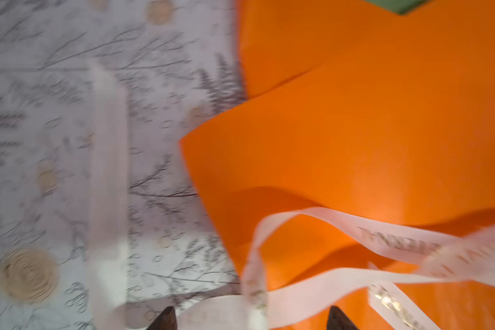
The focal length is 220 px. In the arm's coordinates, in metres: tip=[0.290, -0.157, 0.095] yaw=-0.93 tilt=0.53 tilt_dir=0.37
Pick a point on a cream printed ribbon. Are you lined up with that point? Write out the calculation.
Cream printed ribbon: pixel (411, 245)
Going straight down, the gripper lands at: (237, 272)
Error right in the image ≈ 0.131 m
Error up in the image ≈ 0.016 m
Image right, in the arm's axes = (cos(yaw), sin(yaw)) = (cos(-0.93), sin(-0.93)) = (0.598, -0.802)
Image up, in the arm's axes = (-sin(yaw), cos(yaw)) = (0.802, 0.598)
Move = error right × image right + error up × image up = 0.131 × (0.598, -0.802) + 0.016 × (0.802, 0.598) = (0.091, -0.095) m
Target = tip + move = (0.290, -0.157) + (0.091, -0.095) = (0.381, -0.252) m
Distance to move = √(0.091² + (-0.095)²) = 0.132 m
Lined up (within 0.02 m)? 0.132 ≥ 0.02, so no
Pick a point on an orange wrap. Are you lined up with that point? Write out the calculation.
Orange wrap: pixel (411, 133)
Going straight down, the gripper lands at: (237, 272)
Error right in the image ≈ 0.128 m
Error up in the image ≈ 0.094 m
Image right, in the arm's axes = (cos(yaw), sin(yaw)) = (cos(-0.93), sin(-0.93)) = (0.598, -0.802)
Image up, in the arm's axes = (-sin(yaw), cos(yaw)) = (0.802, 0.598)
Move = error right × image right + error up × image up = 0.128 × (0.598, -0.802) + 0.094 × (0.802, 0.598) = (0.152, -0.046) m
Target = tip + move = (0.290, -0.157) + (0.152, -0.046) = (0.442, -0.203) m
Distance to move = √(0.152² + (-0.046)²) = 0.159 m
Lined up (within 0.02 m)? 0.159 ≥ 0.02, so no
